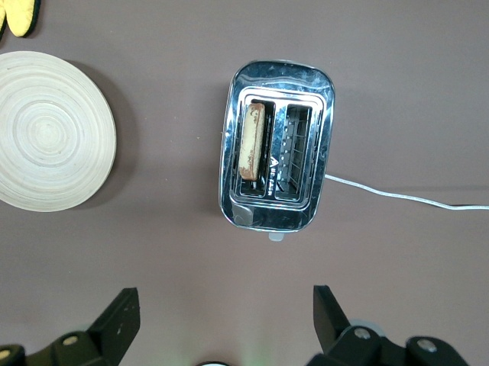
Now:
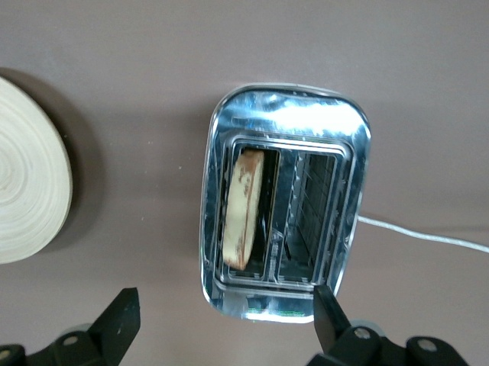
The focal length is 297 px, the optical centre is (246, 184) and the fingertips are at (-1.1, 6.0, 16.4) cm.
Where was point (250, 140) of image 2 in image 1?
[256, 95]
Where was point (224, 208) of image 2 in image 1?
[238, 140]
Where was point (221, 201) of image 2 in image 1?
[237, 137]
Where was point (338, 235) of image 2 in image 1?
[316, 163]
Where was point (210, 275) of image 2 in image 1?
[227, 190]
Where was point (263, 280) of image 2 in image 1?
[265, 197]
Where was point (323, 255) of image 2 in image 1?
[306, 179]
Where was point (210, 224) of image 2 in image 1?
[228, 153]
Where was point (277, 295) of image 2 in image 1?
[275, 208]
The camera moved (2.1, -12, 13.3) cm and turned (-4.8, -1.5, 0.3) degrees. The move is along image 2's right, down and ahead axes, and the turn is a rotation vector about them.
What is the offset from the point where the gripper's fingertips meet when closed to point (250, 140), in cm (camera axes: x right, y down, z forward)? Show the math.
In image 1: (256, 95)
Lens distortion: small
With the camera's turn undone = (256, 95) rotated by (4.8, 1.5, -0.3) degrees = (264, 67)
Disparity in y = 67 - 140 = -73 px
Pixels from centre = 67 - 184 = -117 px
Depth = (focal length * move down - pixels from centre * move ahead) / disparity = (297 * (-12) - (-117) * 13.3) / (-73) = (-3564 - (-1556.1)) / (-73) = -2007.9 / (-73) = 27.5 cm
Right of the camera = (x - centre x) * depth / focal length = (250 - 246) * 27.5 / 297 = 0.4 cm
Down from the camera = (y - centre y) * depth / focal length = (140 - 184) * 27.5 / 297 = -4.1 cm
Offset = (right, down, depth) - fingertips = (0.4, -4.1, 27.5) - (-1.1, 6.0, 16.4) = (1.5, -10.1, 11.1) cm
Between the fingers? no
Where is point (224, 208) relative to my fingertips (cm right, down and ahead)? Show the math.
In image 1: (238, 140)
Lens distortion: small
With the camera's turn undone = (238, 140) rotated by (4.8, 1.5, -0.3) degrees = (245, 114)
Disparity in y = 114 - 208 = -94 px
Pixels from centre = 114 - 184 = -70 px
Depth = (focal length * move down - pixels from centre * move ahead) / disparity = (297 * (-12) - (-70) * 13.3) / (-94) = (-3564 - (-931)) / (-94) = -2633 / (-94) = 28.0 cm
Right of the camera = (x - centre x) * depth / focal length = (224 - 246) * 28.0 / 297 = -2.1 cm
Down from the camera = (y - centre y) * depth / focal length = (208 - 184) * 28.0 / 297 = 2.3 cm
Offset = (right, down, depth) - fingertips = (-2.1, 2.3, 28.0) - (-1.1, 6.0, 16.4) = (-1.0, -3.7, 11.6) cm
Between the fingers? no
